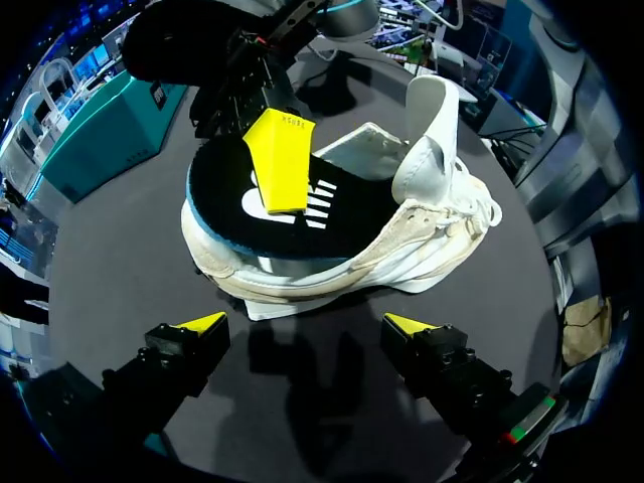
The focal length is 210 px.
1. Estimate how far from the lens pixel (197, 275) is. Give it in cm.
It's 19.2 cm away.
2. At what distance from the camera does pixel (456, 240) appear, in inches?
Its depth is about 5.9 in.
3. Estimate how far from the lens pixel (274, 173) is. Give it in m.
Looks like 0.075 m.
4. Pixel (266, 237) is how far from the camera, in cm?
Close to 7.7 cm.
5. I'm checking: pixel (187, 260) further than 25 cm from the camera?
Nope.
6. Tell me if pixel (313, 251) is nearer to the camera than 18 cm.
Yep.
